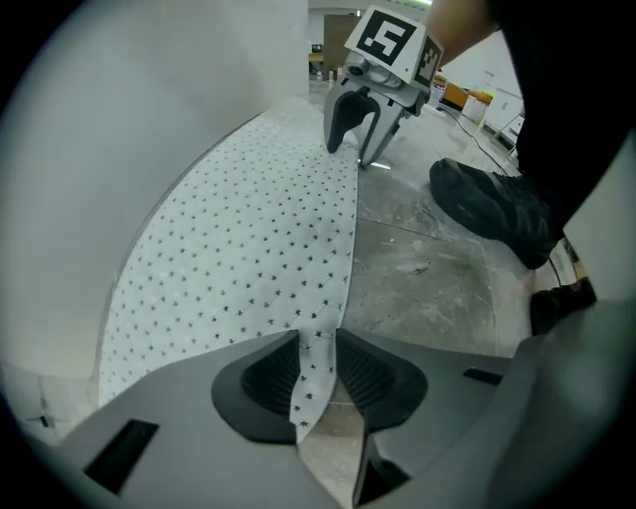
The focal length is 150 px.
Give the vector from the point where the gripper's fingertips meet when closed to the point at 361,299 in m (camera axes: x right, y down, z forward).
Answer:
(0.028, -0.017, 0.008)

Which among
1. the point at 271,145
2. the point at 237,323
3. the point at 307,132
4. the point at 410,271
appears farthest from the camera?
the point at 307,132

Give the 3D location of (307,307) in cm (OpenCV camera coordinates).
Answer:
(-0.8, 3.9, 11.0)

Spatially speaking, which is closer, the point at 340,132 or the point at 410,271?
the point at 410,271

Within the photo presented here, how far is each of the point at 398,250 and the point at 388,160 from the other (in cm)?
17.8

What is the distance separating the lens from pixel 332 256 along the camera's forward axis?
0.129 meters

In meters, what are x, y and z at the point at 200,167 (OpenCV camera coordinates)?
(-0.169, -0.127, 0.165)

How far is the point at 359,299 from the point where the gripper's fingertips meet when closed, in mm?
32

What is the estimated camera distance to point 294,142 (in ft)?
0.622

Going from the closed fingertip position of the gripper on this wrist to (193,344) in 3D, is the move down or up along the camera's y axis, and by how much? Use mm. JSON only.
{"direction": "down", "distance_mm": 23}

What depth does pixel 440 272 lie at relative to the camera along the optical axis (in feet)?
0.423

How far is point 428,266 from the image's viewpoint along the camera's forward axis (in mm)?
131

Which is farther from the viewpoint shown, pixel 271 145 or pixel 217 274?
pixel 271 145

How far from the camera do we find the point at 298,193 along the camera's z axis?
14.4 centimetres

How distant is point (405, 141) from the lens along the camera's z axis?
272 millimetres

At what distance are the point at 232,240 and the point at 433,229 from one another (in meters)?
0.218

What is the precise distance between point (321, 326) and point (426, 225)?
6.43 inches

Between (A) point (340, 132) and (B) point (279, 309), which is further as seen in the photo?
(A) point (340, 132)

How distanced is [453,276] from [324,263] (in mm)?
139

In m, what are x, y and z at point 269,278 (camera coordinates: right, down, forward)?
(-0.037, 0.018, 0.114)

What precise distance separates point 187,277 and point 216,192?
9.5cm

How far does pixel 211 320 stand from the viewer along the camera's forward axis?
10.0cm

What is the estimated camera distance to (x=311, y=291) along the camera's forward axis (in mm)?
114

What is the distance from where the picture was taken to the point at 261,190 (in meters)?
0.141

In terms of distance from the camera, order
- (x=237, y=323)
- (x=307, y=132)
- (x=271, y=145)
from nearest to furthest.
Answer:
(x=237, y=323) → (x=271, y=145) → (x=307, y=132)

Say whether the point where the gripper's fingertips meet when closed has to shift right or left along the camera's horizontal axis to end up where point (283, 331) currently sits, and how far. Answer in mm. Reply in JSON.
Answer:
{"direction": "left", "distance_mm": 33}

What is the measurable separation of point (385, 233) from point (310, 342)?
124 millimetres
